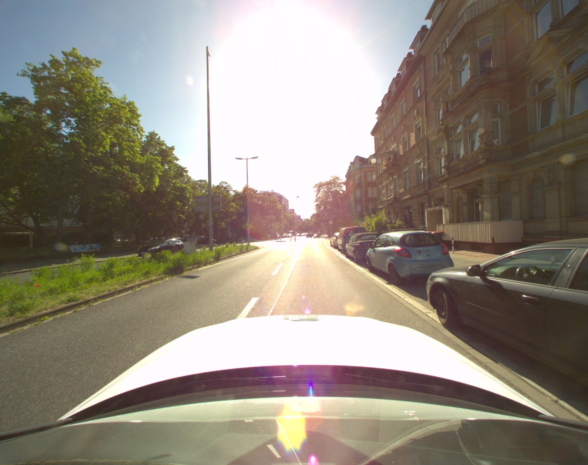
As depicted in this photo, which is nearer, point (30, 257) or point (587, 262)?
point (587, 262)

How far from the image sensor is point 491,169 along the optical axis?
1063 centimetres

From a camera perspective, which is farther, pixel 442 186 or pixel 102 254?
pixel 102 254

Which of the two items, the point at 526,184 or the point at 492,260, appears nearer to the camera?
the point at 492,260

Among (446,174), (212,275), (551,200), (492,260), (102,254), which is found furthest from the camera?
(102,254)

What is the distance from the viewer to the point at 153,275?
733 cm

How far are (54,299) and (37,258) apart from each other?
18684 mm

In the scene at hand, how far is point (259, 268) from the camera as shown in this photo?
9637 millimetres

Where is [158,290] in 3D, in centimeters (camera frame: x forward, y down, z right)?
(594, 159, -378)

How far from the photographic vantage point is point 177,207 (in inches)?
1238

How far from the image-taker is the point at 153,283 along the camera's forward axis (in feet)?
22.5

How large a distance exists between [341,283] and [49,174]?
2165 cm

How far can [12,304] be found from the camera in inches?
168

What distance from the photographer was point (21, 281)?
5.99m

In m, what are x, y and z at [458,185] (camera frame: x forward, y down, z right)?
(12.89, -2.65, 9.40)

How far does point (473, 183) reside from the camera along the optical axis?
42.9 ft

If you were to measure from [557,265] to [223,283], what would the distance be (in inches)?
265

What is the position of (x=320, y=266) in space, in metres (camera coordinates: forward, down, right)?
(9.86, 1.57, 1.00)

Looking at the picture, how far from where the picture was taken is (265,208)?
64201mm

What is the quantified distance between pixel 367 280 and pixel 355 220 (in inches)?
1805

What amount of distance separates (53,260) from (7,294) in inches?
710

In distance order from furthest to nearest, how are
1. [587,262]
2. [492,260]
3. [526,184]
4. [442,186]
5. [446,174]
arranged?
[442,186] → [446,174] → [526,184] → [492,260] → [587,262]

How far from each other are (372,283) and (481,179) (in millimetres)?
9621
